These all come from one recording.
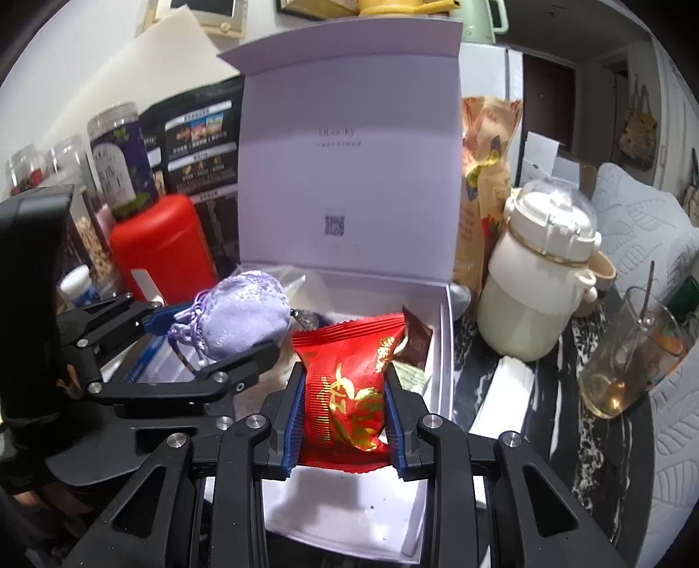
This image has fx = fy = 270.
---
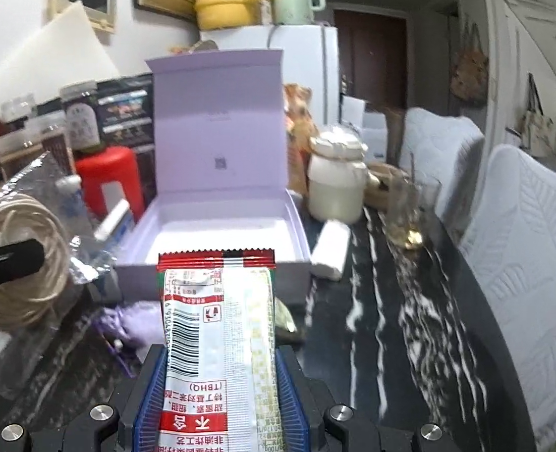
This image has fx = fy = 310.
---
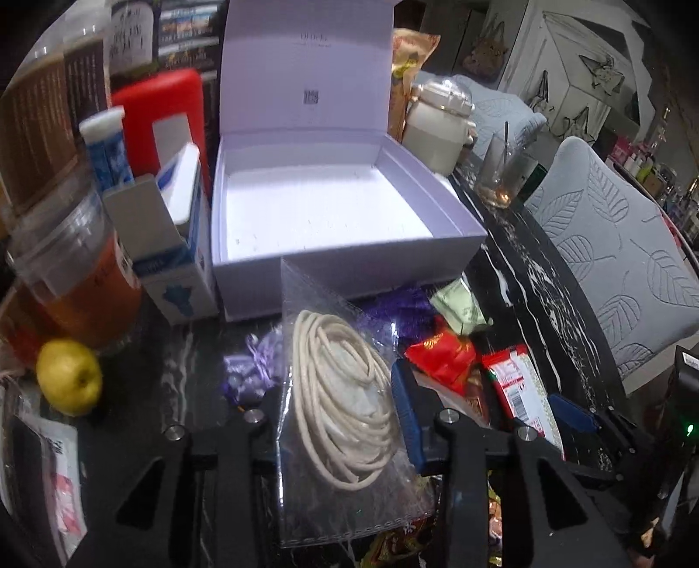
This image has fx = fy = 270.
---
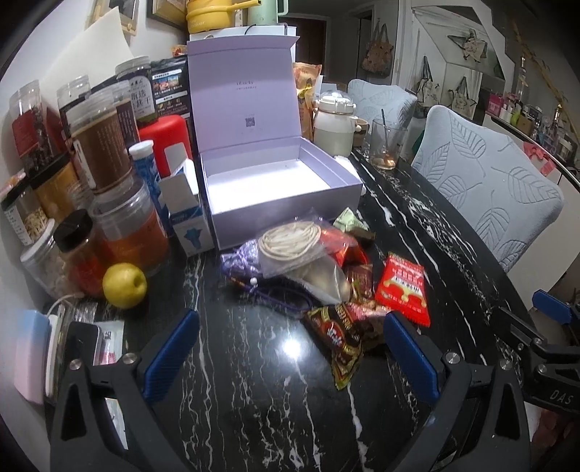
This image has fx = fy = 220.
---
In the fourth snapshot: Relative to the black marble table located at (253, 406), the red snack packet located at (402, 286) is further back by 4.1 cm.
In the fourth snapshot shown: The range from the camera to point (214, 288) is 24.7 cm.
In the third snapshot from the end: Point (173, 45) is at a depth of 97.5 cm.
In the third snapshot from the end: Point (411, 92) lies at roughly 336.7 cm from the camera.
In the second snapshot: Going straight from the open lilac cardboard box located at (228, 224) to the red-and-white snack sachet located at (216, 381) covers 42.2 cm.
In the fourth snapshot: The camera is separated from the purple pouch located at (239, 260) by 23.0 cm.
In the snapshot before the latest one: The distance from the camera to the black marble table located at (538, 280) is 28.7 cm.
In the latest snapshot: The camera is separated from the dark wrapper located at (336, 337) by 17.4 cm.
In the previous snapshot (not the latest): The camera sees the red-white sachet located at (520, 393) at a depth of 17.8 cm.
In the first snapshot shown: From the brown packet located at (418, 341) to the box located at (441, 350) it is 2.9 cm.
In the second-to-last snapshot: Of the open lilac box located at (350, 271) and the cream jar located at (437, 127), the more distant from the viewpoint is the cream jar.
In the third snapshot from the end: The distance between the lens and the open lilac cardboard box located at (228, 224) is 51.5 cm.
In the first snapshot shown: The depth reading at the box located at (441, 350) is 20.6 cm.
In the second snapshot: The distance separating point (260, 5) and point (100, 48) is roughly 80.4 cm.
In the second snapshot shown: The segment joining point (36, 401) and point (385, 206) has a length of 63.4 cm.
